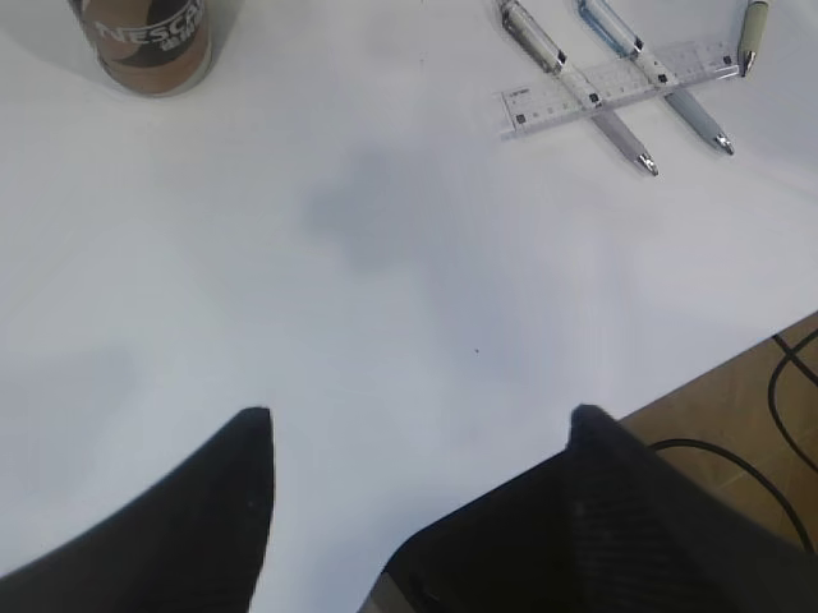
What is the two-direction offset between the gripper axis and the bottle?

11.8cm to the left and 7.2cm up

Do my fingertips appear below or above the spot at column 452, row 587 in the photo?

Above

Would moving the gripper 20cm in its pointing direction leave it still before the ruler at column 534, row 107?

Yes

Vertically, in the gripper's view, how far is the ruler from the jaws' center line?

3.7cm up

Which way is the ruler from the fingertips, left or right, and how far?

7.1cm to the right

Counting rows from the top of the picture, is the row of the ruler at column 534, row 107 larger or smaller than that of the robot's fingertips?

Smaller

